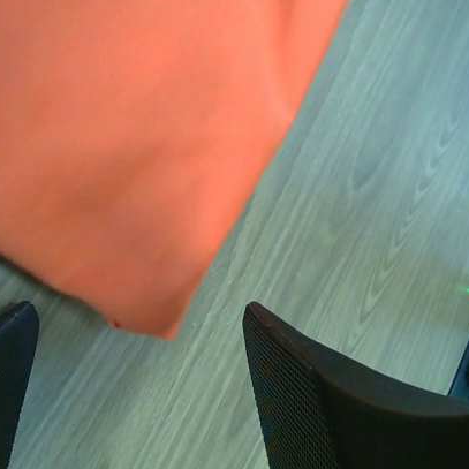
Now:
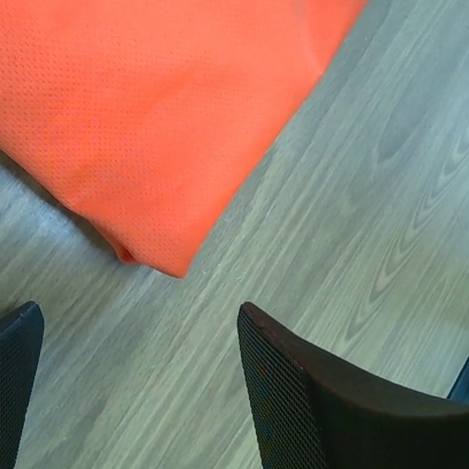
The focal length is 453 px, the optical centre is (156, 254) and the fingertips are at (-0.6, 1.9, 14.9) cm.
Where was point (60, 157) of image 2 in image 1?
[42, 244]
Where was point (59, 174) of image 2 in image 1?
[42, 259]
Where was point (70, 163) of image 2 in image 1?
[53, 248]
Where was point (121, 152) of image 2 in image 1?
[102, 231]
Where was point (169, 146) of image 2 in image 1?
[149, 218]
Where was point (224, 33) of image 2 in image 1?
[193, 103]
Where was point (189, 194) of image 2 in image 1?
[174, 258]
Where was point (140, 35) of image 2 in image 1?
[111, 120]
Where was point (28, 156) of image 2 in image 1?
[10, 247]
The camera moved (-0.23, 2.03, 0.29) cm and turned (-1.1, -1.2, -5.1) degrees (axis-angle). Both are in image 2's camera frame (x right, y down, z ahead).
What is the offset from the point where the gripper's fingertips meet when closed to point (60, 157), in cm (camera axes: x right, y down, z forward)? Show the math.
Same point in image 1: (42, 244)
Lens distortion: small
Corrected for the turn = (42, 244) rotated by (1.1, 1.2, 5.1) degrees = (54, 226)
Disparity in y = 226 - 157 = 69 px
Pixels from centre = 226 - 254 = -28 px
Depth = (focal length * move down - pixels from centre * move ahead) / disparity = (453 * 2.03 - (-28) * 0.29) / 69 = (919.59 - (-8.12)) / 69 = 927.71 / 69 = 13.4 cm
Right of the camera = (x - centre x) * depth / focal length = (60 - 156) * 13.4 / 453 = -2.8 cm
Down from the camera = (y - centre y) * depth / focal length = (157 - 254) * 13.4 / 453 = -2.9 cm
Offset = (right, down, depth) - fingertips = (-2.8, -2.9, 13.4) - (-0.6, 1.9, 14.9) = (-2.2, -4.8, -1.5) cm
Between the fingers? no
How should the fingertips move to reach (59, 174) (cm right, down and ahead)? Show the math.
Same point in image 1: (42, 259)
Lens distortion: small
Corrected for the turn = (42, 259) rotated by (1.1, 1.2, 5.1) degrees = (52, 241)
Disparity in y = 241 - 174 = 67 px
Pixels from centre = 241 - 254 = -13 px
Depth = (focal length * move down - pixels from centre * move ahead) / disparity = (453 * 2.03 - (-13) * 0.29) / 67 = (919.59 - (-3.77)) / 67 = 923.36 / 67 = 13.8 cm
Right of the camera = (x - centre x) * depth / focal length = (59 - 156) * 13.8 / 453 = -3.0 cm
Down from the camera = (y - centre y) * depth / focal length = (174 - 254) * 13.8 / 453 = -2.4 cm
Offset = (right, down, depth) - fingertips = (-3.0, -2.4, 13.8) - (-0.6, 1.9, 14.9) = (-2.4, -4.3, -1.1) cm
Between the fingers? no
